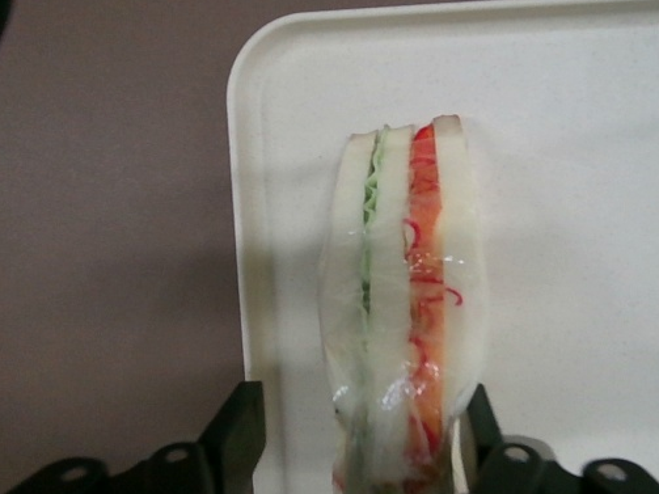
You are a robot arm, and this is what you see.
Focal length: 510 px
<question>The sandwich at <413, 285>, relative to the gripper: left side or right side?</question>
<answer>right</answer>
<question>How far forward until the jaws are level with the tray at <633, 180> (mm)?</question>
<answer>54</answer>
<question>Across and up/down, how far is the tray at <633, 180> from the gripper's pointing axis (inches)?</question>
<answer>4.2 to the right / 2.7 up</answer>
